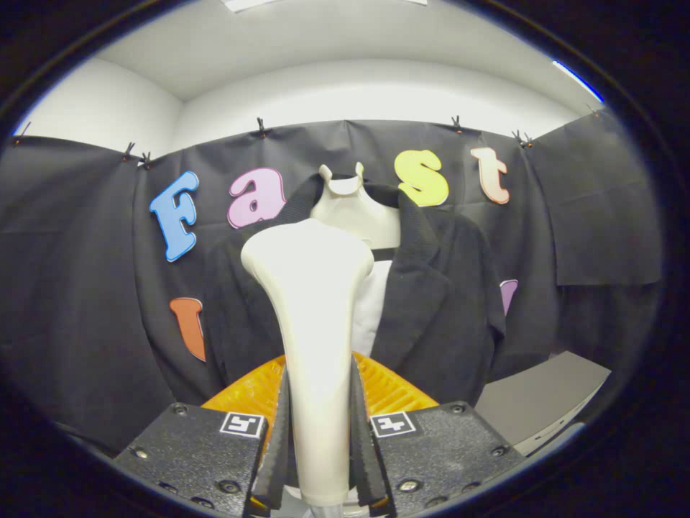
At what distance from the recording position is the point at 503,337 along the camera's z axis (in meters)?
0.262

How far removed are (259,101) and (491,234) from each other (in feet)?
4.049

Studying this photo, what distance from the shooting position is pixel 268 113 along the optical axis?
81.7 centimetres

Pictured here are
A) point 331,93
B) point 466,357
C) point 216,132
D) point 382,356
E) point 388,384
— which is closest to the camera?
point 388,384

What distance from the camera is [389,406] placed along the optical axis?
3.15 inches

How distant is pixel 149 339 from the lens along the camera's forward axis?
613mm

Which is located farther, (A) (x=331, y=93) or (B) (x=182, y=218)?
(A) (x=331, y=93)

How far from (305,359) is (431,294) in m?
0.185

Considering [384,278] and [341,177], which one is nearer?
[384,278]

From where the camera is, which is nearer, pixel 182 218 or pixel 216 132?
pixel 182 218

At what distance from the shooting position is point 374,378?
0.347 feet

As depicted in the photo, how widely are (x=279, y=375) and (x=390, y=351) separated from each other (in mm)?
155

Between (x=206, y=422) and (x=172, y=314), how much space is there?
0.854 metres

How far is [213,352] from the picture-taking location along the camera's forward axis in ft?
0.850

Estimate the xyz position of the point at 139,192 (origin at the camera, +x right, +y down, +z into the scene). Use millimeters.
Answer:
(-837, -335, 656)

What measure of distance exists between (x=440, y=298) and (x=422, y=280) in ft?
0.110

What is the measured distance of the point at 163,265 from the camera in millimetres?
674

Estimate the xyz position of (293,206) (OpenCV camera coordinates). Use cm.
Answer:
(-6.0, -7.2, 27.0)

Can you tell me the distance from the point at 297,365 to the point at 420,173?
78.6 centimetres

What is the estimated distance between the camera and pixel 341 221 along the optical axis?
28.5 cm

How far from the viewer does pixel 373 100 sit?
75.6cm

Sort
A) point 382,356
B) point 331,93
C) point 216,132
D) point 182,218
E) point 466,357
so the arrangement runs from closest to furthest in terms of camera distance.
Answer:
1. point 382,356
2. point 466,357
3. point 182,218
4. point 331,93
5. point 216,132

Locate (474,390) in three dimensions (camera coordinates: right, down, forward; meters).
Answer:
(0.191, 0.209, 0.248)
